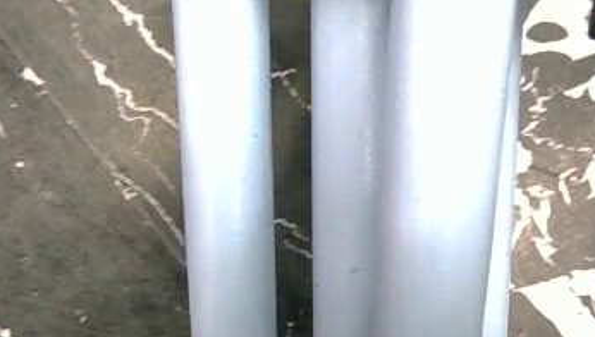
- Is it the spot at <229, 336> or the spot at <487, 47> that's closer to the camera?
- the spot at <487, 47>
- Which would the camera see as farther away: the spot at <83, 28> or the spot at <224, 18>?
- the spot at <83, 28>
- What distance is there between the spot at <229, 336> and the spot at <485, 263> (millimetres)?
- 43 mm
